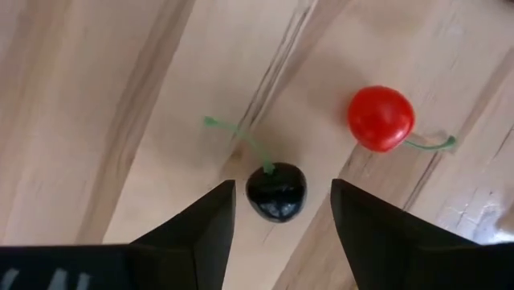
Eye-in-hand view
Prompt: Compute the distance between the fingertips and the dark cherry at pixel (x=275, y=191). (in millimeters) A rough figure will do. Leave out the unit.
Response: 9

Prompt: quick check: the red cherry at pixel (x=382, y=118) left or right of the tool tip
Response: right

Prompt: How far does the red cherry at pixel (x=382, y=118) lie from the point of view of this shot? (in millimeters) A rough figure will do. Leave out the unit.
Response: 96

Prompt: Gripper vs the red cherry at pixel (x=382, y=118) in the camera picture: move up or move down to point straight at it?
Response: up

